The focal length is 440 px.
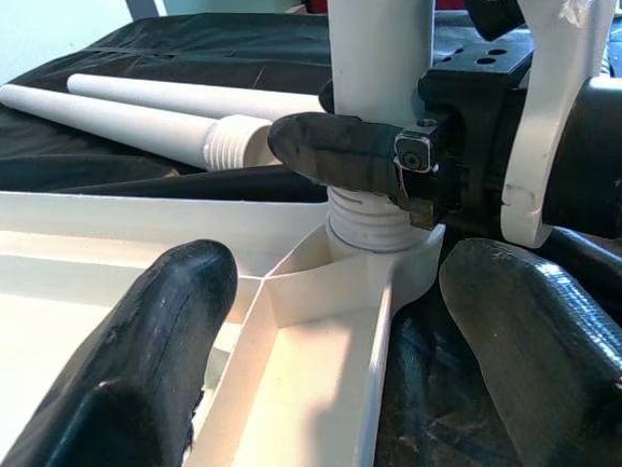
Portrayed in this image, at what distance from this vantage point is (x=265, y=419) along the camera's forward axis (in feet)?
0.55

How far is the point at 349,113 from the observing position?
155 millimetres

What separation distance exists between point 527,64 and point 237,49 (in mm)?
514

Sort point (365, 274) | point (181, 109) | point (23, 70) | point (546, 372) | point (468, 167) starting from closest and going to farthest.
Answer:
point (546, 372), point (468, 167), point (365, 274), point (181, 109), point (23, 70)

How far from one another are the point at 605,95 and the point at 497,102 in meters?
0.03

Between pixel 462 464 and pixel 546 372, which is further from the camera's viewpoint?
pixel 462 464

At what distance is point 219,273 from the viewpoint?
92mm

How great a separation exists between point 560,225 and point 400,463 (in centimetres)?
9.9

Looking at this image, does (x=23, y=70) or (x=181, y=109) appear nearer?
(x=181, y=109)

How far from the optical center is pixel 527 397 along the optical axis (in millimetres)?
70

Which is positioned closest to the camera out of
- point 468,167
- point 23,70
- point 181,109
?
point 468,167

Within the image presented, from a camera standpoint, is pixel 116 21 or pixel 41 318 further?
pixel 116 21

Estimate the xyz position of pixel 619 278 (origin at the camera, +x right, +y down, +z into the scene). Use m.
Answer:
(0.109, 0.016, 0.153)

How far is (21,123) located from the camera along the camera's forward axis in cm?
47.4

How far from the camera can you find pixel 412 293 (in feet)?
0.65

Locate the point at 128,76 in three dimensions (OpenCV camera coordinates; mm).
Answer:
(-227, -196, 535)

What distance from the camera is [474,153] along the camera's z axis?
4.99 inches

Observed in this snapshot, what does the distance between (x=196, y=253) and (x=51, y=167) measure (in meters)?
0.33

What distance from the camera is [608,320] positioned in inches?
2.55

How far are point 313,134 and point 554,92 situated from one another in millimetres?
75

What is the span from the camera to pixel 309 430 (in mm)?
161

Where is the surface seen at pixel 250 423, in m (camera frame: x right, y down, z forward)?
(-0.023, 0.073, 0.167)

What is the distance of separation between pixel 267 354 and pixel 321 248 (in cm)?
5.5
